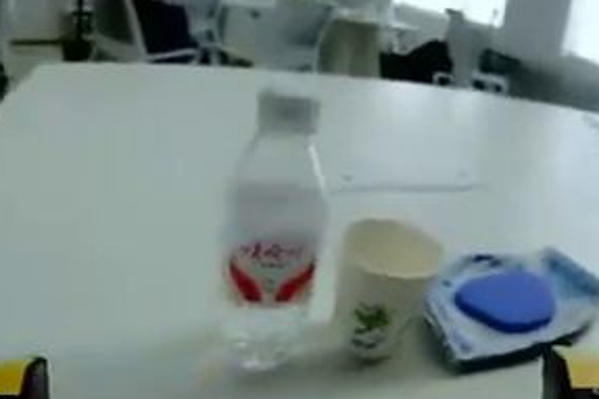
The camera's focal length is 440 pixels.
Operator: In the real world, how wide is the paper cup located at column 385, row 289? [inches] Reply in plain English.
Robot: To fit around the paper cup located at column 385, row 289, the fingers should spread 2.1 in.
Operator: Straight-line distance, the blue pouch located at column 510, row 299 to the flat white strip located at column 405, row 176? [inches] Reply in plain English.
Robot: The blue pouch located at column 510, row 299 and the flat white strip located at column 405, row 176 sit about 10.5 in from each other.
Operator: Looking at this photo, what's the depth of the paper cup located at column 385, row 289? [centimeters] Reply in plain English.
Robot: The paper cup located at column 385, row 289 lies at roughly 25.3 cm from the camera.
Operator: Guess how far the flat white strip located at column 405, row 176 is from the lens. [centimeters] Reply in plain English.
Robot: The camera is separated from the flat white strip located at column 405, row 176 by 58.7 cm.
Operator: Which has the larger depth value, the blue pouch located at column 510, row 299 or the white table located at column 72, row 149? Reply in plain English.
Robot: Of the blue pouch located at column 510, row 299 and the white table located at column 72, row 149, the one with the larger depth is the white table.
